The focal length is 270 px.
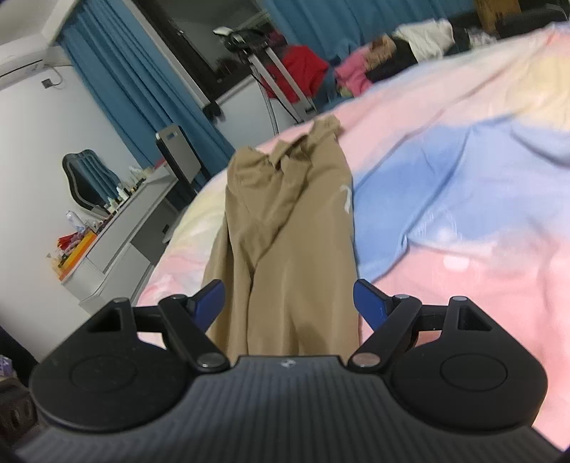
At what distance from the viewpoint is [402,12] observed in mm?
1138

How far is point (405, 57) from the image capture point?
95.1 centimetres

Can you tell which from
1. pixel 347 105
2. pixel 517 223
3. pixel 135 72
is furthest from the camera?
pixel 135 72

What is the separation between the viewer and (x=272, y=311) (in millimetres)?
267

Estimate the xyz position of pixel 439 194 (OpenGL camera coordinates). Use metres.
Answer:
(0.165, 0.031, -0.258)

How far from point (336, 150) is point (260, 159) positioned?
13.6 cm

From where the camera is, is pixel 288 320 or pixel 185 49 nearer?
pixel 288 320

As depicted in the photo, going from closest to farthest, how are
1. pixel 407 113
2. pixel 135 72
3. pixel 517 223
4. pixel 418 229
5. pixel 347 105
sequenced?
pixel 517 223, pixel 418 229, pixel 407 113, pixel 347 105, pixel 135 72

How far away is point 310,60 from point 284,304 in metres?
1.280

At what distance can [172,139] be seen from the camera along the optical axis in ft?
4.630

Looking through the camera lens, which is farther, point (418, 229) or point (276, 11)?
point (276, 11)

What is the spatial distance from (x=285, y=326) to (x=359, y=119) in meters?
0.400

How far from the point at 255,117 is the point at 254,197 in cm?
150.5

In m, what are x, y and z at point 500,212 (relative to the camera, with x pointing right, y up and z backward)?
(0.200, 0.010, -0.194)

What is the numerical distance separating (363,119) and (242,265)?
0.339 m

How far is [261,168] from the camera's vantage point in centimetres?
45.2

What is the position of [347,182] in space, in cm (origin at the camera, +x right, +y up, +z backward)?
(8.0, 5.7, -36.7)

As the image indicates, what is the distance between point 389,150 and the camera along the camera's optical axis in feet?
1.217

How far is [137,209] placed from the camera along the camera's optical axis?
4.537 ft

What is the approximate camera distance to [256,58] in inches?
40.14

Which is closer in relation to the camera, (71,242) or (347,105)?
(347,105)

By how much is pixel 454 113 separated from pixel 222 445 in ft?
1.527

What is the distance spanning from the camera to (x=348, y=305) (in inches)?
8.87
